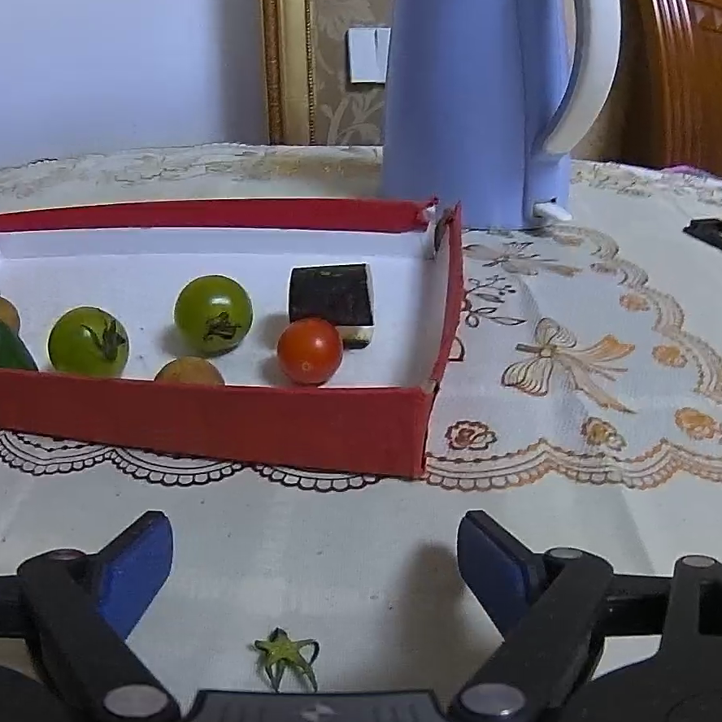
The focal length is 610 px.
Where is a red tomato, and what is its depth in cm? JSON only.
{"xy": [311, 346], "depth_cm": 23.5}
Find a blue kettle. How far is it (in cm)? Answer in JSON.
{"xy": [487, 101], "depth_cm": 36.5}
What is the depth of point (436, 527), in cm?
17.9
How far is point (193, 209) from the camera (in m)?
0.363
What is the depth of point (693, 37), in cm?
79.2
